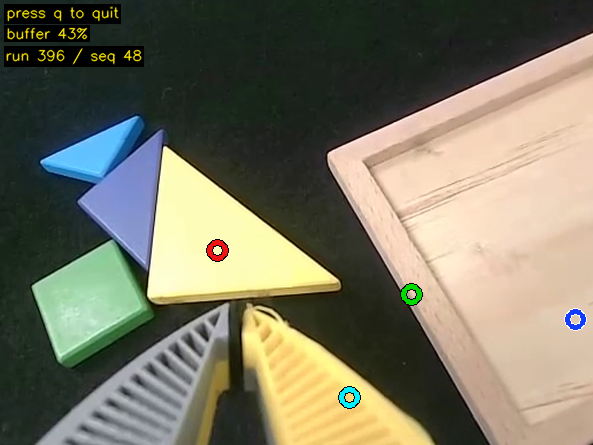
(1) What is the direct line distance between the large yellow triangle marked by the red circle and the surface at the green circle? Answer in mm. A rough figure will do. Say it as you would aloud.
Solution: Sixty-seven millimetres
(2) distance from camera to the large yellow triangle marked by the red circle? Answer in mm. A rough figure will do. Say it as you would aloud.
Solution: One hundred seventy-nine millimetres
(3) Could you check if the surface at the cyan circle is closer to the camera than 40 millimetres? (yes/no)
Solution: No
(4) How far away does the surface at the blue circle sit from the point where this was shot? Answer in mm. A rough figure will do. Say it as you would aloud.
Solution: One hundred fifty-six millimetres
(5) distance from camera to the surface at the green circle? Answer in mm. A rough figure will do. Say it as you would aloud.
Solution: One hundred sixty-three millimetres
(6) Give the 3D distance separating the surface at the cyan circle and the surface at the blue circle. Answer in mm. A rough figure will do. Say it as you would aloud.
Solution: Ninety-two millimetres
